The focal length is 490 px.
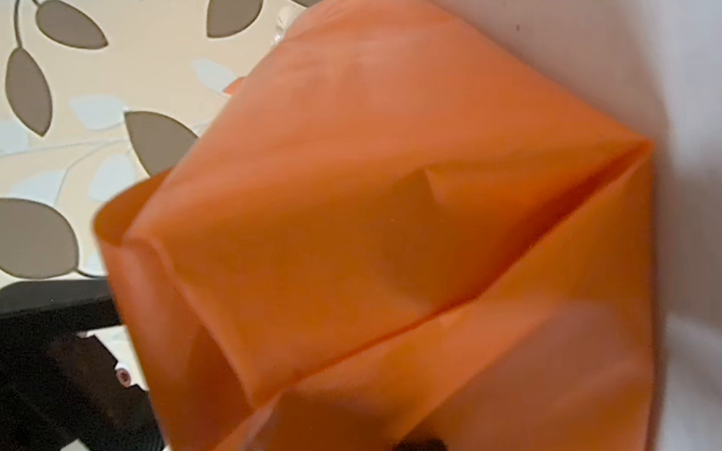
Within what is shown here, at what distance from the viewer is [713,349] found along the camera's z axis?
0.072 metres

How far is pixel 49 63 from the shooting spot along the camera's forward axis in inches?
28.30

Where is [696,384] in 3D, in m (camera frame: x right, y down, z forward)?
(0.056, 0.025, 0.078)

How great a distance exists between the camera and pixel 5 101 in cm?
71.8

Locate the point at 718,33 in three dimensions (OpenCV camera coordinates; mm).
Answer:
(46, -23, 57)

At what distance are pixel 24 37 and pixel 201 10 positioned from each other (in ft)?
0.769

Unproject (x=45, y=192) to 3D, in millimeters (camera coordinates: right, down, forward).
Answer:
(-417, -46, 719)

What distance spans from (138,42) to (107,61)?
4.9cm

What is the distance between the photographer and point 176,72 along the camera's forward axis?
723mm

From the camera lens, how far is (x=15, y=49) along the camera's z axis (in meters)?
0.718

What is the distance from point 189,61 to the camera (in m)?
0.723

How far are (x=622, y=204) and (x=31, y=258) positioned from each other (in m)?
0.798

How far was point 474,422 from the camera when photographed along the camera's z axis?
0.294ft

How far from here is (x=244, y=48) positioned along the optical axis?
725 millimetres

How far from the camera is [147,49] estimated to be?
72.2 cm
